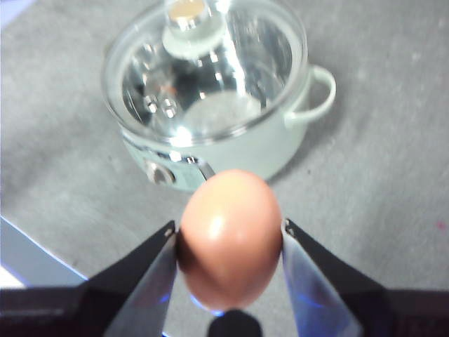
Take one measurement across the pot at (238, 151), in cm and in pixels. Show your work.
True span ≈ 26.0 cm
Opposite edges: (104, 95), (335, 95)
Span in pixels = 335 − 104 = 231 px
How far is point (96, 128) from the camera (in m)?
0.53
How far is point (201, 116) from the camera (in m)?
0.48
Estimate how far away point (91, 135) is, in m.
0.52
